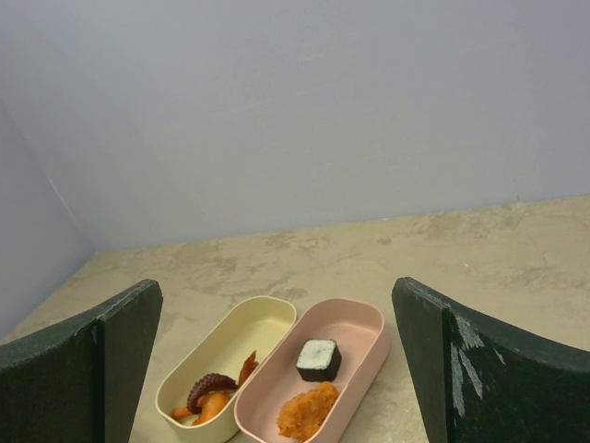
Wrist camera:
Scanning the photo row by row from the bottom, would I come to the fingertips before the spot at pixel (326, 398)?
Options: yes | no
no
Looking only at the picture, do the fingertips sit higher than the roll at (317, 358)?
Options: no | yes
yes
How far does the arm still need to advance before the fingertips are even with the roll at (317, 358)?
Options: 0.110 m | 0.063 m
0.110 m
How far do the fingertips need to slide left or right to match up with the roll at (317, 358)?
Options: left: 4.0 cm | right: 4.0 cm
right: 4.0 cm
